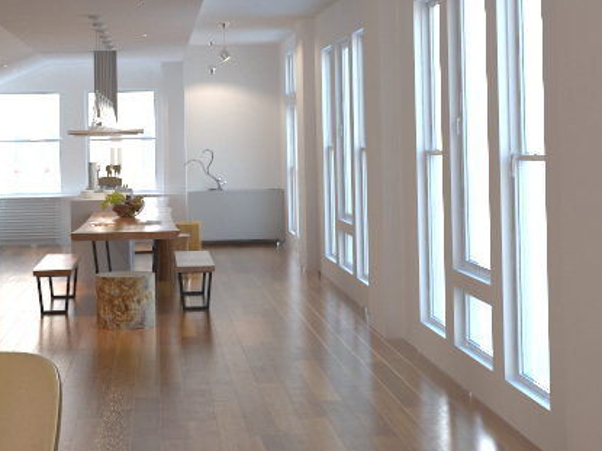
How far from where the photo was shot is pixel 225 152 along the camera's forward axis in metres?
17.7

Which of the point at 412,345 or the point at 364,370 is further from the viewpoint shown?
the point at 412,345

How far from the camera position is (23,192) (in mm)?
18026

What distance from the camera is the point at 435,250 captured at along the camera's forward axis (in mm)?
8462

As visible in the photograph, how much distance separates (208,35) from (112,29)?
3.37 meters

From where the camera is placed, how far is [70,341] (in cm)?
931

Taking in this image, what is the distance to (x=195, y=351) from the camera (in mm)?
8812

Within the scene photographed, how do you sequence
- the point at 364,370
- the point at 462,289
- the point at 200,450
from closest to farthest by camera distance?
the point at 200,450, the point at 462,289, the point at 364,370

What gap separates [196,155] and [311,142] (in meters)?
4.06

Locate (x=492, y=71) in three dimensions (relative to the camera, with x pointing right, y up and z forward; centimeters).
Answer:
(98, 79, 661)

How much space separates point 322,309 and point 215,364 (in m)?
2.64

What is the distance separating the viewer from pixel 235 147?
1768 centimetres

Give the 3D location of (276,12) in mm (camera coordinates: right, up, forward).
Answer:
(-248, 2154, 12889)

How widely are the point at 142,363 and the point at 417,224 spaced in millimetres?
2027

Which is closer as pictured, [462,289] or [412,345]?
[462,289]

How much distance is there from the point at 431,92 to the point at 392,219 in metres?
1.11

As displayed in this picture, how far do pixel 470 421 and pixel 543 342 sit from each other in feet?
2.20

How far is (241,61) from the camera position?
1760cm

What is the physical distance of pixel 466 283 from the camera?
734cm

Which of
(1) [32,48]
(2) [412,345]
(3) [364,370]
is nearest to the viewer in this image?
(3) [364,370]

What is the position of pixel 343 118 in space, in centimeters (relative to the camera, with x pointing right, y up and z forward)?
(40, 102, 1223)

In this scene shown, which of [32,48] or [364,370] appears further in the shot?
[32,48]

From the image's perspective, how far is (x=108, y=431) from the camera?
6.47m
